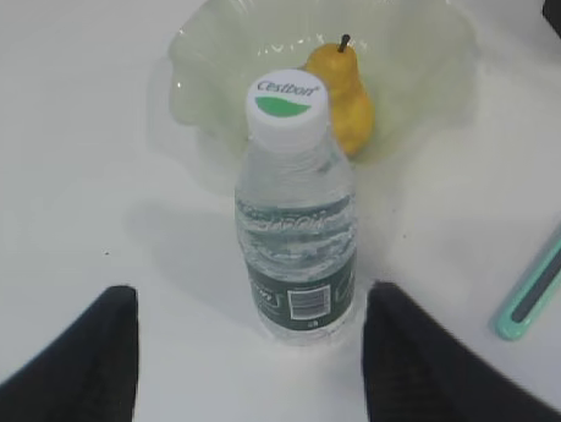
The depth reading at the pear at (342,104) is 38.8 centimetres.
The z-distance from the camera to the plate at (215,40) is 46.2 centimetres.
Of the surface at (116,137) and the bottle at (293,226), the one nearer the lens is the bottle at (293,226).
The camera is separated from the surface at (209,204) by 42.2 centimetres.
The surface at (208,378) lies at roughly 35.2 centimetres from the camera.
